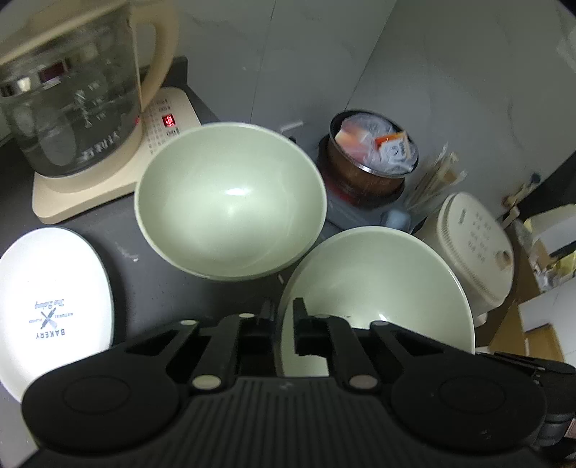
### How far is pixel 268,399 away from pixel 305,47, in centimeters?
62.9 centimeters

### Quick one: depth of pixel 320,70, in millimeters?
579 millimeters

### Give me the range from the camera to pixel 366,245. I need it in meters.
0.190 meters

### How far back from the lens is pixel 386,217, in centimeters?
61.9 centimeters

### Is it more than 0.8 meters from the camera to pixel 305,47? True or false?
false

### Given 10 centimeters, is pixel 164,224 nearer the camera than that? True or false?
false

